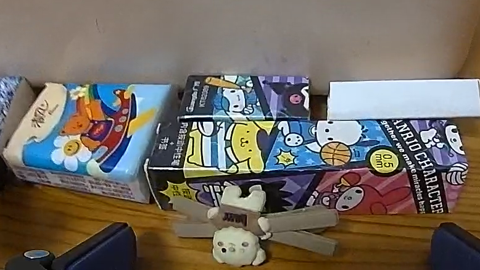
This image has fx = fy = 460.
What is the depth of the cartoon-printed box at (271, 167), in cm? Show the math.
Real size ≈ 11.0 cm
Endpoints: (147, 167), (467, 167)
Size in the image = 467 - 147 = 320 px
Distance from the camera = focal length · real size / size in the image = 460 · 11.0 / 320 = 15.8 cm
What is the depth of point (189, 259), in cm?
15.4
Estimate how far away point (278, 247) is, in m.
0.16
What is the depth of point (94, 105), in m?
0.18
